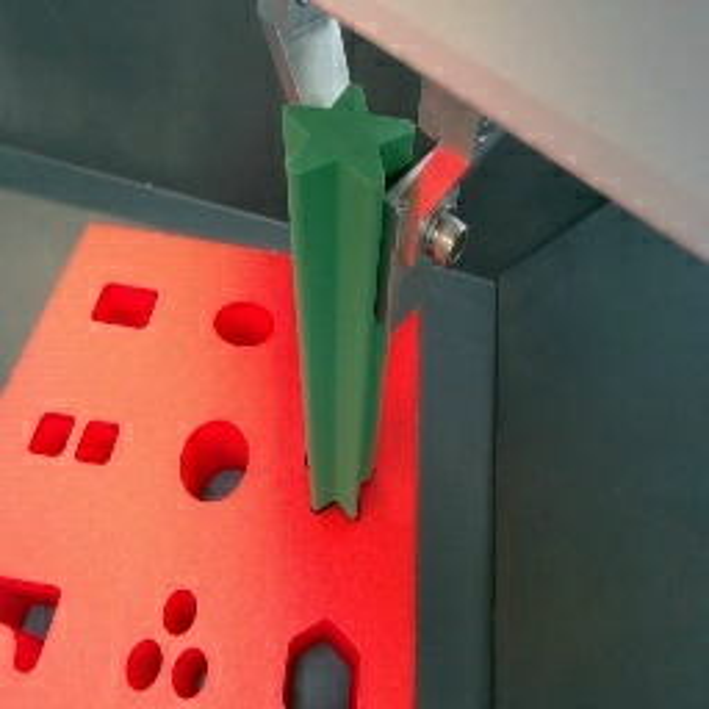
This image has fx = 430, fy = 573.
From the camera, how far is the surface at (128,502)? Approximately 214 millimetres.
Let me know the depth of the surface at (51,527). Its depth is about 207 millimetres.
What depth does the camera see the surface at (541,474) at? I'd say 262 millimetres.
